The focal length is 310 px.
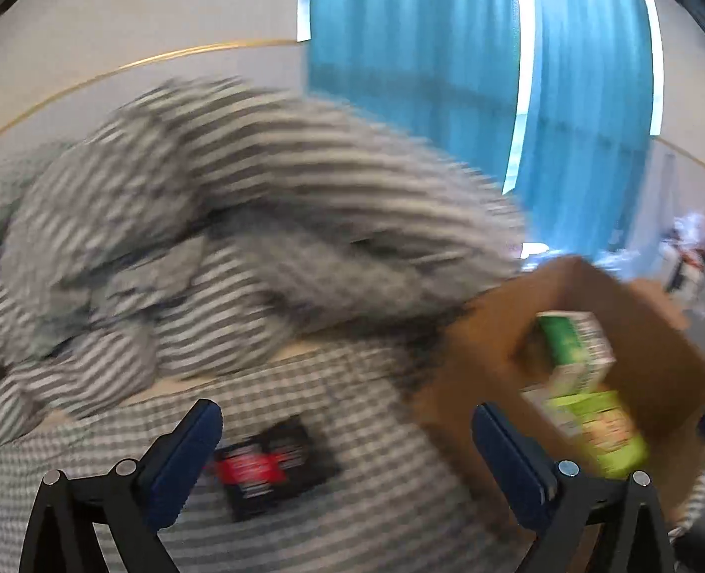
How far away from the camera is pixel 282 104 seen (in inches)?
8.39

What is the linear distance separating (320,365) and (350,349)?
0.04 m

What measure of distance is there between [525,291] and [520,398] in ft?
0.49

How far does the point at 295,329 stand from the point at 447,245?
0.23 meters

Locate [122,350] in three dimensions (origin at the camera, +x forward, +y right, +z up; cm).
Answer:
(29.6, -28.4, -7.1)

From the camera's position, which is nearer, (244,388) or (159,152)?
(159,152)

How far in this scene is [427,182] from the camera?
233 mm

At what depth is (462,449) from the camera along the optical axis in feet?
0.78

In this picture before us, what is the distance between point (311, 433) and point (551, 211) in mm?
2217

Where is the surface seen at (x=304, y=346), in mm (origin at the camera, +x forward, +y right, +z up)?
(403, -65, -79)

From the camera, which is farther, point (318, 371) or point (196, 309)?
point (318, 371)

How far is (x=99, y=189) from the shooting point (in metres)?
0.21

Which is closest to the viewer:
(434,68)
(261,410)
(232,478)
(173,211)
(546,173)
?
(232,478)

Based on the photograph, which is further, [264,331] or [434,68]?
[434,68]

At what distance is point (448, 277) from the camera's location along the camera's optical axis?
0.833 feet

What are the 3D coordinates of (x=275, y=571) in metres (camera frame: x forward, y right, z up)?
(0.178, -0.069, -0.251)

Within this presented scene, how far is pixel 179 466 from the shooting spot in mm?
70

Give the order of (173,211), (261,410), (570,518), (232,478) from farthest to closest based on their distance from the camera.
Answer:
(261,410), (173,211), (232,478), (570,518)

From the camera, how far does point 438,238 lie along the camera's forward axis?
9.22 inches

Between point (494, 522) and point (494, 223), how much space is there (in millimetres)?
283

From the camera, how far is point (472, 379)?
227 millimetres

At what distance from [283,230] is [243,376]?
0.625 ft

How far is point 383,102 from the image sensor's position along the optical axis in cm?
126.0
